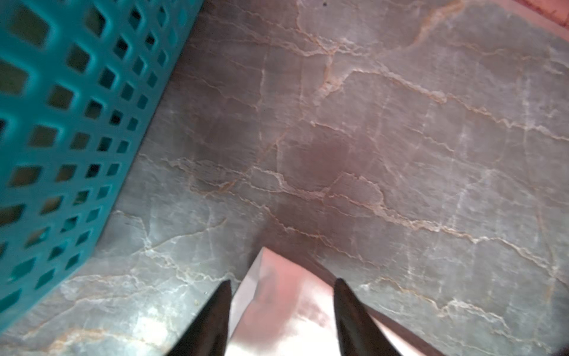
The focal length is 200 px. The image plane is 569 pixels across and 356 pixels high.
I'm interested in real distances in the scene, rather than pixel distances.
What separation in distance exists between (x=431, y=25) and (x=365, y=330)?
0.511ft

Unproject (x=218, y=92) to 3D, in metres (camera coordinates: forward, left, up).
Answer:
(0.115, 0.037, 0.045)

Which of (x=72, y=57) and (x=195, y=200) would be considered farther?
(x=195, y=200)

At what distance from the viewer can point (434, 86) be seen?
0.118 metres

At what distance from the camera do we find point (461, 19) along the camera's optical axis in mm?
120

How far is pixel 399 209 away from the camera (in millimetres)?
116

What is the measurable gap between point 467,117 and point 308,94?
0.095m

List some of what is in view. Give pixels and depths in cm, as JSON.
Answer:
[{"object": "basket wall", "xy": [61, 123], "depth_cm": 5.7}]

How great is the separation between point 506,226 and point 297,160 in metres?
0.129

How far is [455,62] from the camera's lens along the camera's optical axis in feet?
0.391

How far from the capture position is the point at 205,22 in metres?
0.116

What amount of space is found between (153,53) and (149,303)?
0.120m

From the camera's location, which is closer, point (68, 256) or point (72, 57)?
point (72, 57)

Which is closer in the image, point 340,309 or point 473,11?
point 340,309

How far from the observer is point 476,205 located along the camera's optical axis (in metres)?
0.117

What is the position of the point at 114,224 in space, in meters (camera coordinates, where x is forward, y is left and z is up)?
(0.111, 0.094, -0.025)

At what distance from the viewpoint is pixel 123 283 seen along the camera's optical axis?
0.363 ft

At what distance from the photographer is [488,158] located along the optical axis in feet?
0.387
